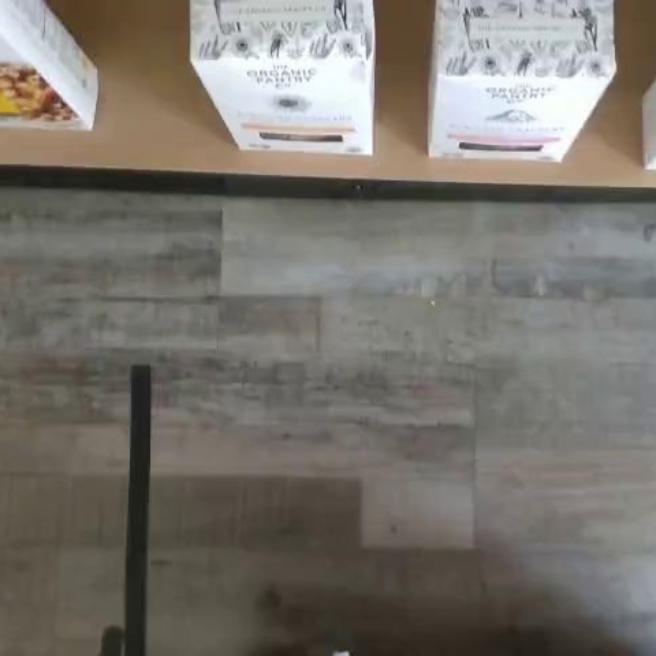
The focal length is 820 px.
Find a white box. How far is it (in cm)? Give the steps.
Location: (286, 67)
Edge pixels: (200, 77), (373, 77)
Size in pixels = 373 − 200 = 173 px
Physical size ≈ 12.2 cm
Distance = focal length × physical size / size in pixels = 820 × 12.2 / 173 = 57.8 cm
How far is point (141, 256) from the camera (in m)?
0.801
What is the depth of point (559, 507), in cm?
77.5
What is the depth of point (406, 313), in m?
0.796
